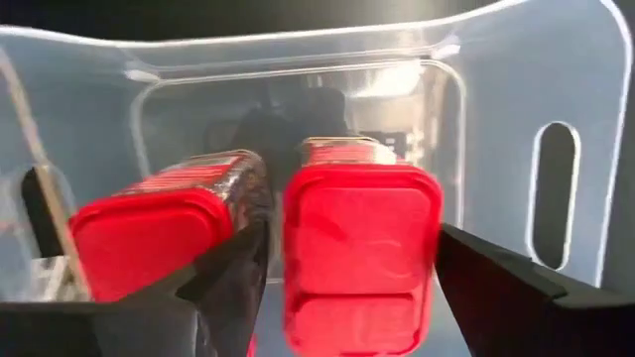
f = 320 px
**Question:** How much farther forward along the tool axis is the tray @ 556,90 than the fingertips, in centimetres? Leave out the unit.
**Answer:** 8.7

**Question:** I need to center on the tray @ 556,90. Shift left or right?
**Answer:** right

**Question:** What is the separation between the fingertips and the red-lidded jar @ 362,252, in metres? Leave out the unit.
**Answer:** 0.015

